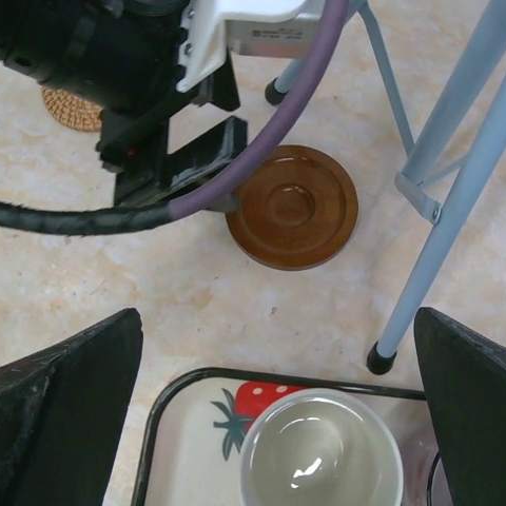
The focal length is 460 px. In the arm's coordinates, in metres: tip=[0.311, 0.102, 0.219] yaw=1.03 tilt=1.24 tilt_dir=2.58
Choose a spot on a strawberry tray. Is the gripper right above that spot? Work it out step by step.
Strawberry tray: pixel (210, 403)
Going straight down, the gripper lands at: (272, 380)
Gap right in the image ≈ -0.045 m
Gap up in the image ≈ -0.015 m
Image right, in the arm's axes = (cos(yaw), sin(yaw)) = (cos(1.03), sin(1.03)) = (0.515, 0.857)
Image up, in the arm's axes = (-sin(yaw), cos(yaw)) = (-0.857, 0.515)
Move = gap right × image right + gap up × image up = -0.045 × (0.515, 0.857) + (-0.015) × (-0.857, 0.515) = (-0.010, -0.046) m
Goal = tip + move = (0.311, 0.102) + (-0.010, -0.046) = (0.301, 0.056) m
Length of the move = √((-0.010)² + (-0.046)²) = 0.047 m
Lined up (within 0.02 m)? 0.047 ≥ 0.02, so no
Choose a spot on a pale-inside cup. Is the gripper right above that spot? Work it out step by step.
Pale-inside cup: pixel (318, 452)
Going straight down, the gripper lands at: (272, 380)
Gap right in the image ≈ 0.033 m
Gap up in the image ≈ -0.049 m
Image right, in the arm's axes = (cos(yaw), sin(yaw)) = (cos(1.03), sin(1.03)) = (0.515, 0.857)
Image up, in the arm's axes = (-sin(yaw), cos(yaw)) = (-0.857, 0.515)
Move = gap right × image right + gap up × image up = 0.033 × (0.515, 0.857) + (-0.049) × (-0.857, 0.515) = (0.059, 0.003) m
Goal = tip + move = (0.311, 0.102) + (0.059, 0.003) = (0.370, 0.105) m
Length of the move = √(0.059² + 0.003²) = 0.059 m
Lined up (within 0.02 m)? 0.059 ≥ 0.02, so no
